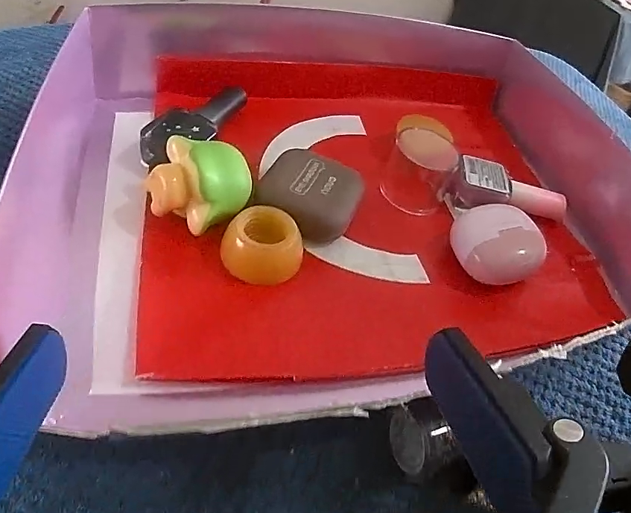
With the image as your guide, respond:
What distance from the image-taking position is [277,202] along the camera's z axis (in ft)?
0.71

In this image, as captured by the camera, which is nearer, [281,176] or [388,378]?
[388,378]

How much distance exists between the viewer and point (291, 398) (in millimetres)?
171

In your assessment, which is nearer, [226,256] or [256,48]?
[226,256]

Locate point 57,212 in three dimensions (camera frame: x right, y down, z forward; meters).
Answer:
(-0.111, -0.017, 0.177)

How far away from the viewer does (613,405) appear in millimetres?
196

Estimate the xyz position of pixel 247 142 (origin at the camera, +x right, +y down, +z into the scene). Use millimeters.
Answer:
(-40, -68, 265)

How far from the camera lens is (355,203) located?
0.752ft

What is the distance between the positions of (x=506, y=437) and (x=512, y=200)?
0.695 feet

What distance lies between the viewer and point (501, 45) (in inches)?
12.23

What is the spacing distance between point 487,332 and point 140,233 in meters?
0.17

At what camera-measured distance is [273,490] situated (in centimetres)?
14.7

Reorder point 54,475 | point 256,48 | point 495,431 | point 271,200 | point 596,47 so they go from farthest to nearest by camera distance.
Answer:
point 596,47
point 256,48
point 271,200
point 54,475
point 495,431

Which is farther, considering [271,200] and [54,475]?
[271,200]

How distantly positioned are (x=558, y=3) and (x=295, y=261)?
133.4cm

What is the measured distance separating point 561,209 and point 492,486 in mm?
230

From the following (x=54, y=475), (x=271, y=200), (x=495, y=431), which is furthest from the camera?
(x=271, y=200)

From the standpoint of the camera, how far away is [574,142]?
27.2 centimetres

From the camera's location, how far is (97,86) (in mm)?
259

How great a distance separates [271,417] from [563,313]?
0.18 m

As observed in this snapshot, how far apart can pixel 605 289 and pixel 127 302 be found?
0.26 m

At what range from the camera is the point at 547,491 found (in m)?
0.07

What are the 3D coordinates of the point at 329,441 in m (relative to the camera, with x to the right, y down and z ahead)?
(0.007, 0.069, 0.164)
